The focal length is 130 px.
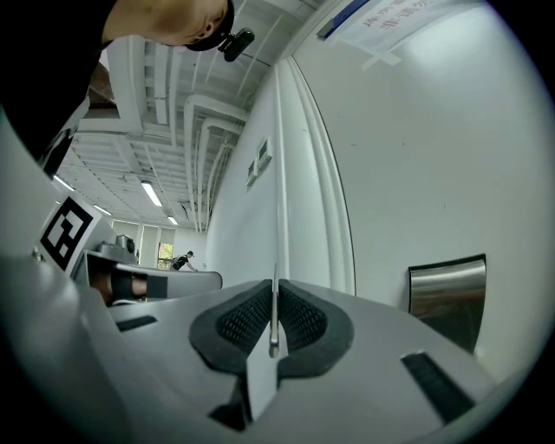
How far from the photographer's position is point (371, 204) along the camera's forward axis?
0.411 feet

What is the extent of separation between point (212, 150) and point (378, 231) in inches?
70.08

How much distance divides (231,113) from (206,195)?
1.730m

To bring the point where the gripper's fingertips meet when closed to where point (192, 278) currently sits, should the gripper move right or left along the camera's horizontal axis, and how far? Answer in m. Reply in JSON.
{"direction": "left", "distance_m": 0.076}

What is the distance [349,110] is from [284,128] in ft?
0.526

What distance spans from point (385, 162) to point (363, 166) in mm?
27

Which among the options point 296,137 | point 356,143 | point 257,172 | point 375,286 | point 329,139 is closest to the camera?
point 375,286

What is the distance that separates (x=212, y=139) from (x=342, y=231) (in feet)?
5.330

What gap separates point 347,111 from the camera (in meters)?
0.155

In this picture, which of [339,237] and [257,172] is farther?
[257,172]

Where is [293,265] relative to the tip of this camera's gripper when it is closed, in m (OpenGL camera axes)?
(0.030, -0.018, -0.081)

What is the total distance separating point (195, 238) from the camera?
11.698ft

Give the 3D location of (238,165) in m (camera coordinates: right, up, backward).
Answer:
(-0.262, 0.352, -0.818)

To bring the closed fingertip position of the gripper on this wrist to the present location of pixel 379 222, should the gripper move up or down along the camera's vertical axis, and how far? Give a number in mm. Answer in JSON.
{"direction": "up", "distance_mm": 48}

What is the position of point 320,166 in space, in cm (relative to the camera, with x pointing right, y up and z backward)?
(6.6, 8.1, -19.1)

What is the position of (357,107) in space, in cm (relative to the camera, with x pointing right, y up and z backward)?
(11.5, 16.1, -13.8)

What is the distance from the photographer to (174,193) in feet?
7.908

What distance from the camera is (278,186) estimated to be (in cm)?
23.9

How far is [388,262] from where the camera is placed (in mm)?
102

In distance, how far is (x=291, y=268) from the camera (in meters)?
0.188

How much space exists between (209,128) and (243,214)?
1.031 meters

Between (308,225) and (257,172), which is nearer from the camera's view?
(308,225)

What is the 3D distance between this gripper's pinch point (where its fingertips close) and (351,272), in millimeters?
96

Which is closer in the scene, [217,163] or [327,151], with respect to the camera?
[327,151]

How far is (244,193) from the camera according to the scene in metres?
0.574

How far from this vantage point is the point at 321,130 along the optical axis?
0.200 meters

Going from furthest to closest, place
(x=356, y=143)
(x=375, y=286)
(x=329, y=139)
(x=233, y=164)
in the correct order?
(x=233, y=164) → (x=329, y=139) → (x=356, y=143) → (x=375, y=286)
